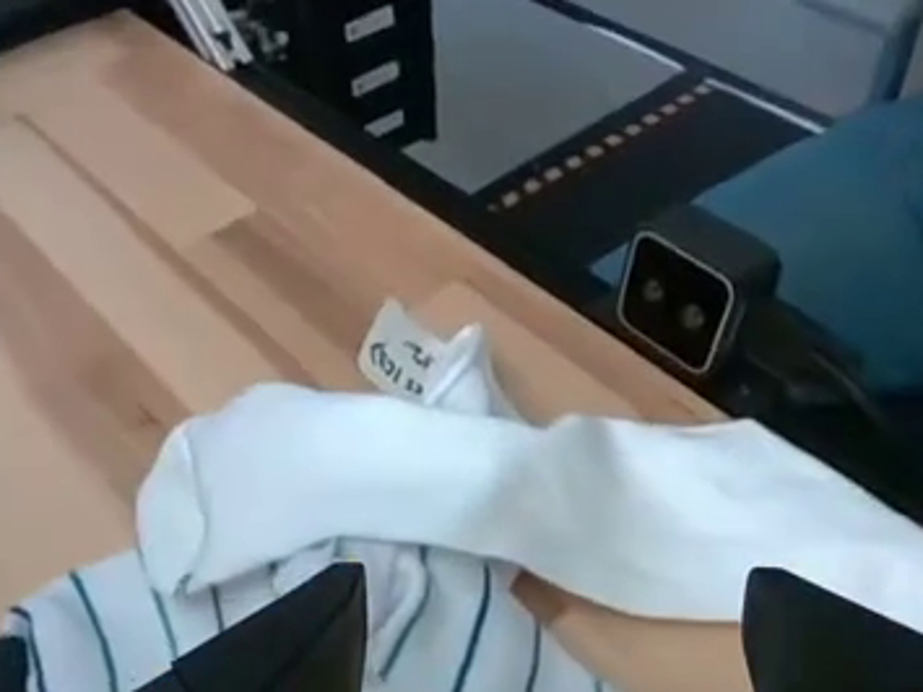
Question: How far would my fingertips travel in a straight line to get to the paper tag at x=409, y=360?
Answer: 19.9cm

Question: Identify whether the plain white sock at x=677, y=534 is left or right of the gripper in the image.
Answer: right

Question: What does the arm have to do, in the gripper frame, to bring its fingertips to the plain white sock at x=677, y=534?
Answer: right by 5.2cm, down by 5.9cm, forward by 14.2cm

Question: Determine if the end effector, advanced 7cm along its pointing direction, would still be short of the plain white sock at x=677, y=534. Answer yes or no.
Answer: yes

